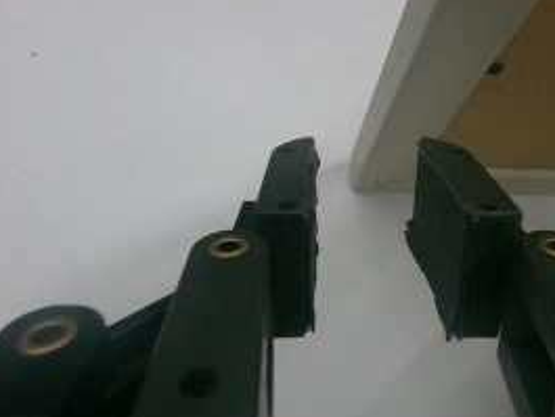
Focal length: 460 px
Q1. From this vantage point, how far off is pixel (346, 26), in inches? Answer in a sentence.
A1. I'd say 11.2 inches.

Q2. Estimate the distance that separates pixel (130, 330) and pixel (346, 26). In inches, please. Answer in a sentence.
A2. It comes to 10.2 inches.

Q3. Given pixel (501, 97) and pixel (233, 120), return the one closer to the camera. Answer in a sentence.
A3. Pixel (501, 97) sits closer.

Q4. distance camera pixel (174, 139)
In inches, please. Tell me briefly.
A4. Maybe 9.0 inches.

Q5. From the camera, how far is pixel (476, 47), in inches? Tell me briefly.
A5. Maybe 4.3 inches.

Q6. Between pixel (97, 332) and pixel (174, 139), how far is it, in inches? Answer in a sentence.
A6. The distance is about 6.9 inches.

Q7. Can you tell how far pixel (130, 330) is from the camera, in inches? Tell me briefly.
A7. Somewhere near 2.9 inches.

